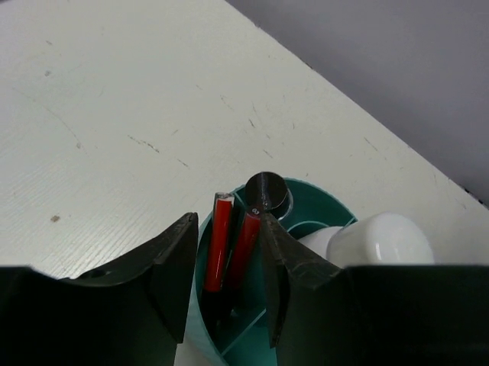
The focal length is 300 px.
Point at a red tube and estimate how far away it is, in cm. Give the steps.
Location: (223, 201)
Edge pixels: (212, 291), (224, 194)
Size in pixels = sqrt((224 - 212)^2 + (291 - 194)^2) = 98 px
Real size: about 6.6 cm
Distance = focal length * real size / size in pixels = 300 * 6.6 / 98 = 20.2 cm
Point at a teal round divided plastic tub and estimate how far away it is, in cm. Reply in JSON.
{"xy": [237, 335], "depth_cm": 17.8}
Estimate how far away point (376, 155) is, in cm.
42.7
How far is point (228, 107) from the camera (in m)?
0.370
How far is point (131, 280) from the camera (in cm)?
6.5
